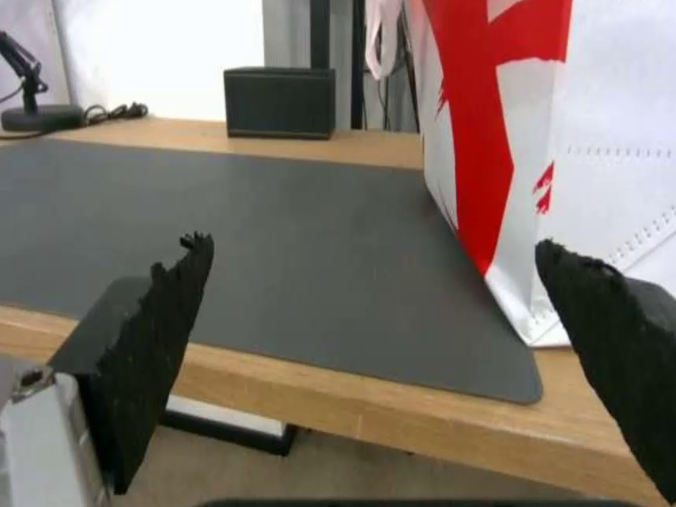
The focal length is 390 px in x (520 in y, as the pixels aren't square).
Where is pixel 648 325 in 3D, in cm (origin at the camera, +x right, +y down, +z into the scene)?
(6.4, 1.1, 7.9)

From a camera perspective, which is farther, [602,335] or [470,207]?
[470,207]

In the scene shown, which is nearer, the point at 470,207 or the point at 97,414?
the point at 97,414

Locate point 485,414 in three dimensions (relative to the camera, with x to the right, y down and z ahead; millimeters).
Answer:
(80, 65, 209)

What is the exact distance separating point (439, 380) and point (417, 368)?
0.014 metres

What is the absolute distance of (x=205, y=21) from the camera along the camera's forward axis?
86.5 cm

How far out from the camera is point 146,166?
23.06 inches

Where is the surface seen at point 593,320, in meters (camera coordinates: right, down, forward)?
(0.063, 0.013, 0.095)

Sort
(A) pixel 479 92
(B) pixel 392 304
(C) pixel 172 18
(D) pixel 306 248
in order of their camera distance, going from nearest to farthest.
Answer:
(A) pixel 479 92 → (B) pixel 392 304 → (D) pixel 306 248 → (C) pixel 172 18

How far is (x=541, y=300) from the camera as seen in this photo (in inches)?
9.15

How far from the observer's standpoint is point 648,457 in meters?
0.081

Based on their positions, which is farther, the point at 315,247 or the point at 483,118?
the point at 315,247

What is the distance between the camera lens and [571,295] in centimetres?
10.3

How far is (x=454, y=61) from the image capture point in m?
0.258

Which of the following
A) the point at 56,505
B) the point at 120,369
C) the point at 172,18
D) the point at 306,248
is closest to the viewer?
the point at 56,505

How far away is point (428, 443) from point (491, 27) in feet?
0.603

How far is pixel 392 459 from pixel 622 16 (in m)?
1.186

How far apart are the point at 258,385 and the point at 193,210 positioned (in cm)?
25.6

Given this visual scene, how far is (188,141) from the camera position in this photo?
0.723m

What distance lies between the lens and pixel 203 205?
0.455 metres

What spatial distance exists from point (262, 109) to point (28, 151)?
394 millimetres

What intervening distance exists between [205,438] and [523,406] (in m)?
1.285

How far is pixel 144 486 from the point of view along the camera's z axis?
1.179 metres
